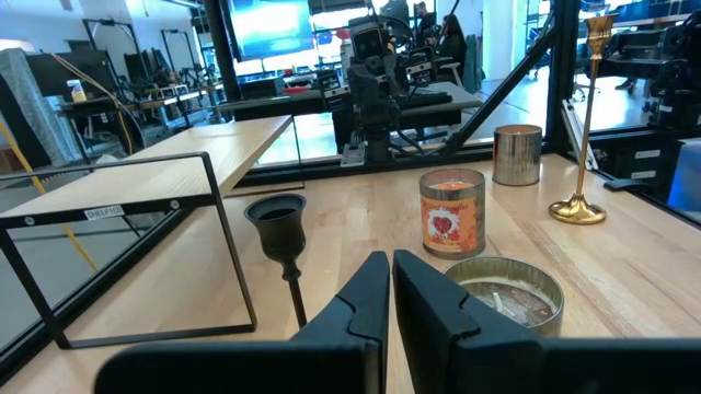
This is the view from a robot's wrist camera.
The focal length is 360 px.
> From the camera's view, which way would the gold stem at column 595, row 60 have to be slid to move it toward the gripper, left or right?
left
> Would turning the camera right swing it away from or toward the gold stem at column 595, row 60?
toward
